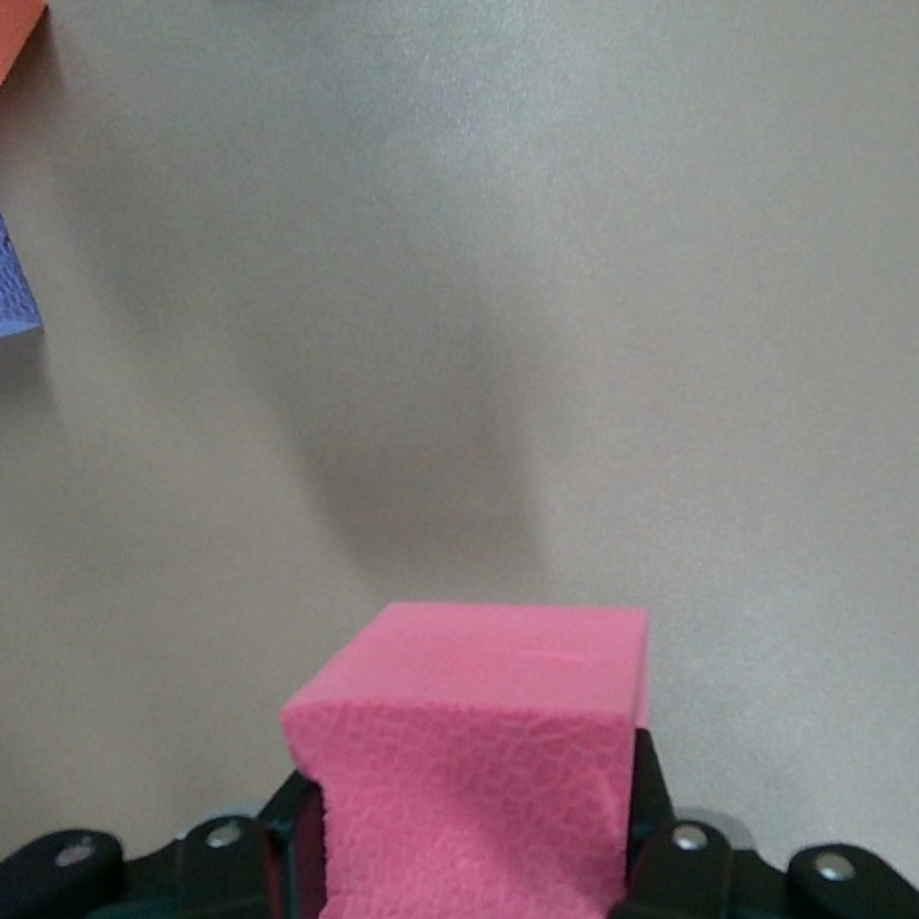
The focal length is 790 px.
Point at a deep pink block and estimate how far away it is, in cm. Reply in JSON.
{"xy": [463, 735], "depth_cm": 12.5}
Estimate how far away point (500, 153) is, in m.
0.26
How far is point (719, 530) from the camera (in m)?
0.27
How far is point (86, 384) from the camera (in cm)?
27.3
